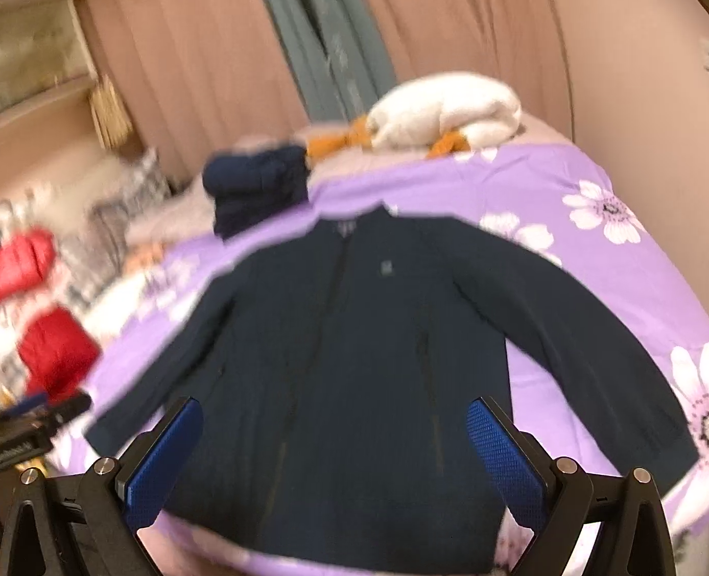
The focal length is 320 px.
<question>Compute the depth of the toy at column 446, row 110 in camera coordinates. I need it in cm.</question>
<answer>75.1 centimeters.</answer>
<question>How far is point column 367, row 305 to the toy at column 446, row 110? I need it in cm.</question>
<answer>62.7 centimeters.</answer>
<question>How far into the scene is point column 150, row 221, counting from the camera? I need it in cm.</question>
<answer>103.7 centimeters.</answer>
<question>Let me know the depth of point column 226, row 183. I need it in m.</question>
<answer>0.860 meters.</answer>
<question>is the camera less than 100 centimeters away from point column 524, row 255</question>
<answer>Yes.</answer>
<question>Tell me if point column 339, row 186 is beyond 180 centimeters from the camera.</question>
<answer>No.</answer>
